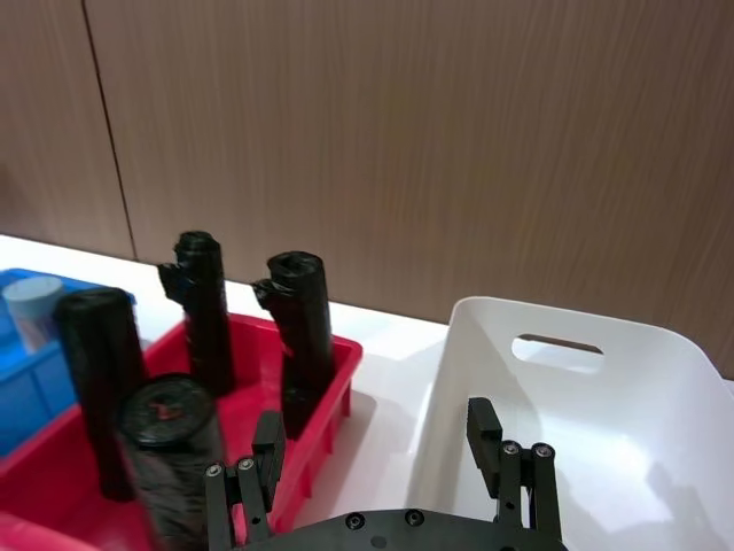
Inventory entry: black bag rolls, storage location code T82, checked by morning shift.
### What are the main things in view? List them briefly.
Black rolls, red tray, blue bin, white bin, cylindrical container, gripper fingers

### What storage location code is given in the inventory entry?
T82

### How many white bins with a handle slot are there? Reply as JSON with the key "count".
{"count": 1}

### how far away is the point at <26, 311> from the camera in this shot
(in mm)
438

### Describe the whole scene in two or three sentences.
A black two-fingered gripper is held over a white surface in front of a wood-grain panel. On the left, a red tray holds upright rolls wrapped in black plastic, next to a blue bin with a pale cylindrical container in it. On the right is a white bin with a handle slot, which looks empty.

